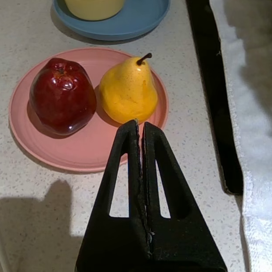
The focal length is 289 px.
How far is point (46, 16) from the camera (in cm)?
50.0
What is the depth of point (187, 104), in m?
0.40
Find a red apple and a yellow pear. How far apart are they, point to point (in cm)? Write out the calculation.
Red apple: at (63, 97), depth ≈ 29.8 cm
Yellow pear: at (129, 92), depth ≈ 31.6 cm
Offset across the image ≈ 7.1 cm
Depth offset = 31.6 − 29.8 = 1.8 cm
Total distance = √(offset across the image² + depth offset²) = √(7.1² + 1.8²) = 7.3 cm
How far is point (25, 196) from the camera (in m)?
0.32
